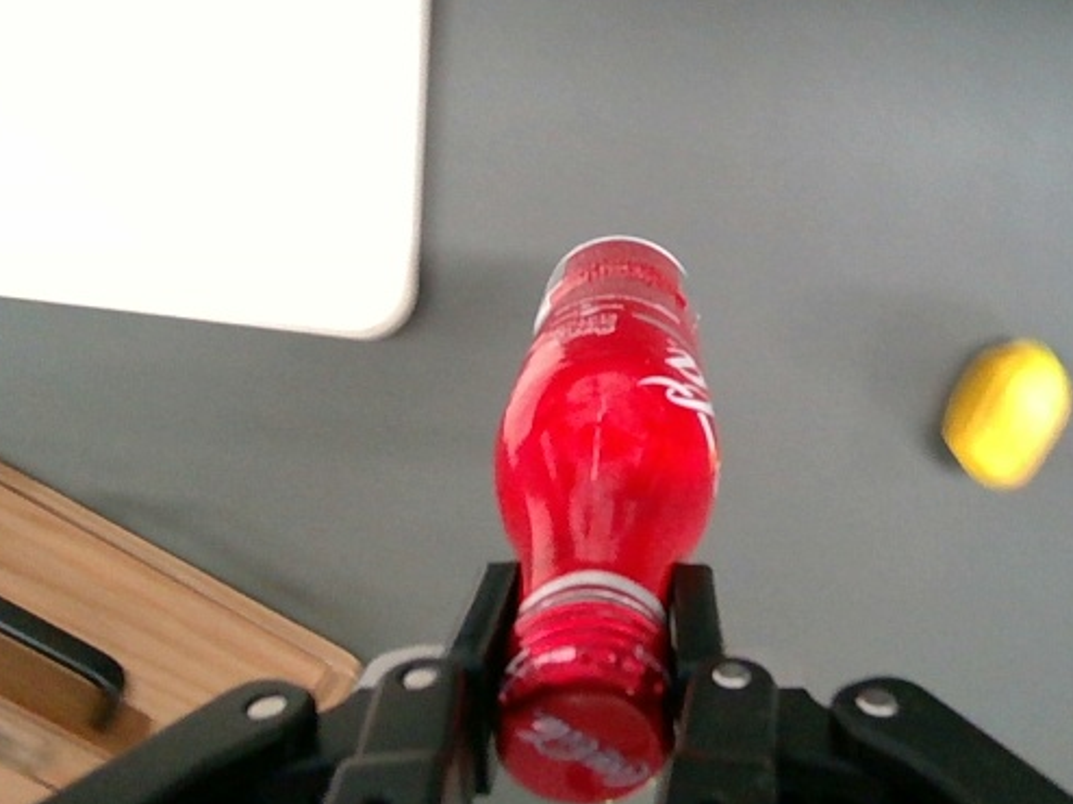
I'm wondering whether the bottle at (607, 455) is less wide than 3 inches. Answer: yes
